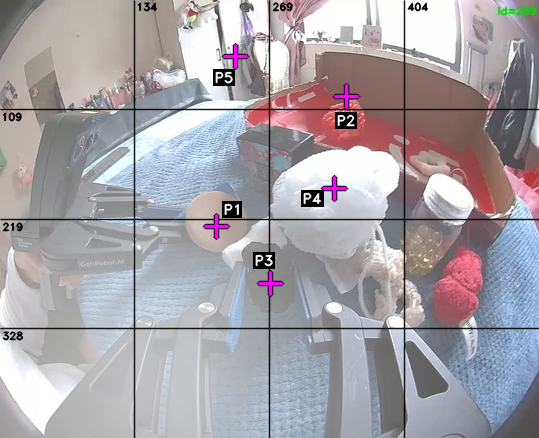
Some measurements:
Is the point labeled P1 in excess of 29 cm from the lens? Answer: nope
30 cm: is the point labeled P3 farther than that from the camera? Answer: nope
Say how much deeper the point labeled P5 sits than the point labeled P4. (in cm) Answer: 133.4 cm
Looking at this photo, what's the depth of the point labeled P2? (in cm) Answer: 38.2 cm
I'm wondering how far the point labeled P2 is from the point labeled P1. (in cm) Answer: 40.5 cm
